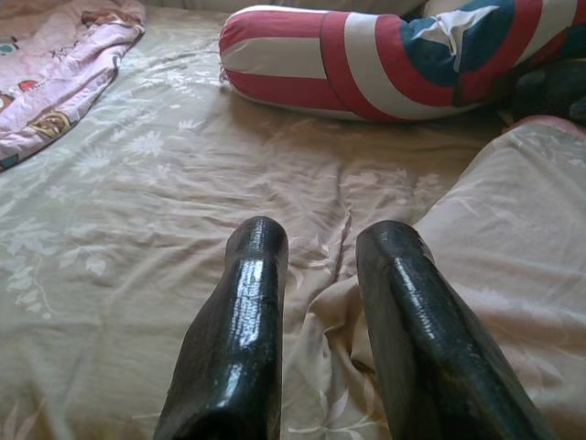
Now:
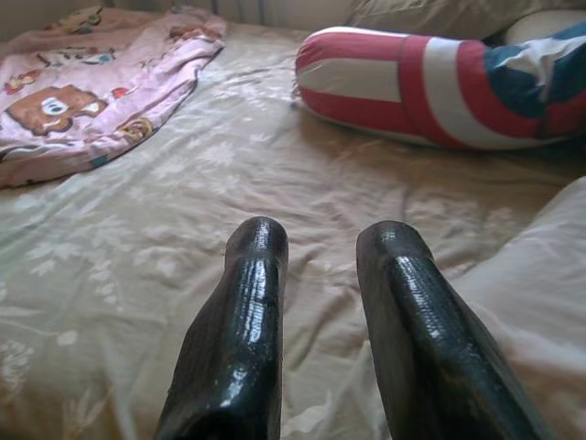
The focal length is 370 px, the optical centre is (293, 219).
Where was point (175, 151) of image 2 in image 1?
[98, 145]
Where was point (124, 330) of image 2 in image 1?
[53, 337]
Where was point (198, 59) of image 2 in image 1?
[116, 46]
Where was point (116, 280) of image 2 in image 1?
[40, 286]
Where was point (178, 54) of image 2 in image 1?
[92, 41]
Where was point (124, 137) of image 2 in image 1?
[36, 134]
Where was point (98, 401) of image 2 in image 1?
[28, 416]
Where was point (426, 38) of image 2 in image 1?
[345, 13]
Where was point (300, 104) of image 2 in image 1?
[229, 87]
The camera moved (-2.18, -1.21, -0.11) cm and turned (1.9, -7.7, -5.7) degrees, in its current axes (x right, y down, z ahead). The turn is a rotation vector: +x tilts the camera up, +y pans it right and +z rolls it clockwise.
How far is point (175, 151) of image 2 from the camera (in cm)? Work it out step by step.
In image 1: (98, 145)
Lens distortion: small
Without the rotation = (98, 145) rotated by (-1.9, 7.7, 5.7) degrees = (166, 146)
Disparity in x = 166 - 175 = -9 px, too small to triangulate
Depth ~ 76.4 cm
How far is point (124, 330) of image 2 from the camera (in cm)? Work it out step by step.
In image 1: (53, 337)
Lens distortion: small
Without the rotation = (53, 337) rotated by (-1.9, 7.7, 5.7) degrees = (106, 321)
Disparity in x = 106 - 124 = -18 px
Pixels from centre = 106 - 293 = -187 px
Depth = (focal length * move right - pixels from centre * move ahead) / disparity = (370 * (-2.18) - (-187) * (-0.11)) / (-18) = (-806.6 - 20.57) / (-18) = -827.17 / (-18) = 46.0 cm
